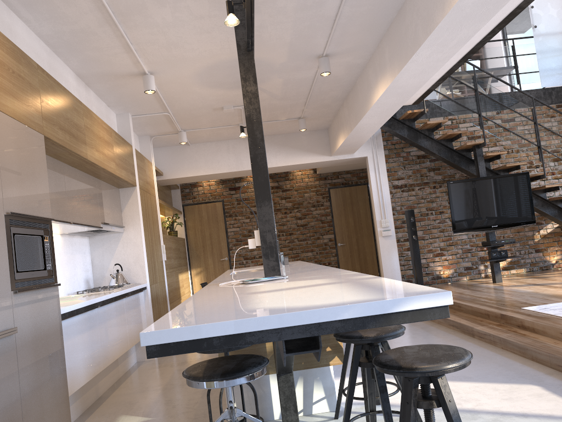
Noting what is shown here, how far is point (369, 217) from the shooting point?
949 cm

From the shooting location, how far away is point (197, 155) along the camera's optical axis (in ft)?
25.1

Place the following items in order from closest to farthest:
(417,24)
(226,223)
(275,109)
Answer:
(417,24)
(275,109)
(226,223)

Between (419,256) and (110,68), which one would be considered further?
(419,256)

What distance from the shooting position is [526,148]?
6.93 metres

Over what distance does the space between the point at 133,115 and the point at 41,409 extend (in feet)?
12.9

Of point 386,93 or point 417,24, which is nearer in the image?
point 417,24

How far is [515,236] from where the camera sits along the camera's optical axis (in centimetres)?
783

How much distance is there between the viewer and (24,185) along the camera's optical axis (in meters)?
2.80

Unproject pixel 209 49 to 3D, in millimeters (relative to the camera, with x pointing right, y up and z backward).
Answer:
(-621, 1472, -4249)

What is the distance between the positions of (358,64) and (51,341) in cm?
386

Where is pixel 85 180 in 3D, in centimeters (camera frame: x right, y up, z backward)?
(-180, 35, -449)

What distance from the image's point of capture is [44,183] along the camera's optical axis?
10.1 ft

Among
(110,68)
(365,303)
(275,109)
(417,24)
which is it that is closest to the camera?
(365,303)

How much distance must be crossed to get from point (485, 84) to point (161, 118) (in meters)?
4.56

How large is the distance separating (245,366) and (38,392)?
146 centimetres

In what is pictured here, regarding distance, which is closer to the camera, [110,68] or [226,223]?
[110,68]

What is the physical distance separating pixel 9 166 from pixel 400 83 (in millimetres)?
3254

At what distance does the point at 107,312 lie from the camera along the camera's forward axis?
4.19 metres

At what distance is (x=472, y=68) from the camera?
8.09 m

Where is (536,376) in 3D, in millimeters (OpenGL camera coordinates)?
(1732, -1071, -3299)

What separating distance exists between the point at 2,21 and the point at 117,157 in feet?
6.44

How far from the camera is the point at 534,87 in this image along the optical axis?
981 cm
